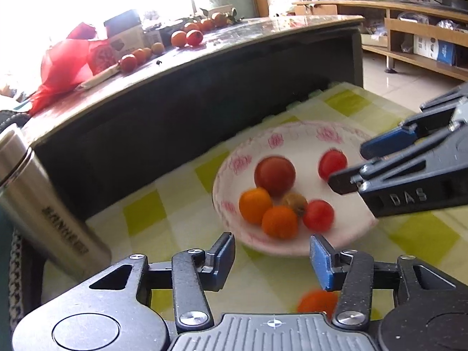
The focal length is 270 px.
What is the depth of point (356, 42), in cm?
42.7
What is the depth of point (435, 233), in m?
0.217
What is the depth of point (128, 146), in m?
0.299
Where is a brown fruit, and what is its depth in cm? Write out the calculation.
Location: (275, 174)
Opposite edges: (258, 163), (292, 186)
Span in pixels = sqrt((292 - 258)^2 + (186 - 163)^2) = 41 px
Physical span: about 4.1 cm
Depth = focal length * physical span / span in pixels = 270 * 4.1 / 41 = 27.0 cm
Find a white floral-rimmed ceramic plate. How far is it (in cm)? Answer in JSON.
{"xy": [301, 142], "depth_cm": 32.4}
